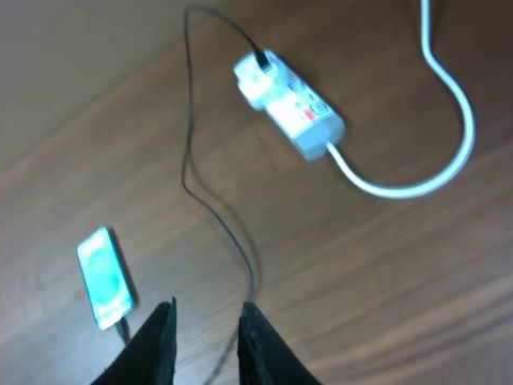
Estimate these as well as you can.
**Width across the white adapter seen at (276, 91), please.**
Around 7.0 centimetres.

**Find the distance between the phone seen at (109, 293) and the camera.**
Around 51.6 centimetres.

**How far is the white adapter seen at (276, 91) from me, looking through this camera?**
Around 48.5 centimetres.

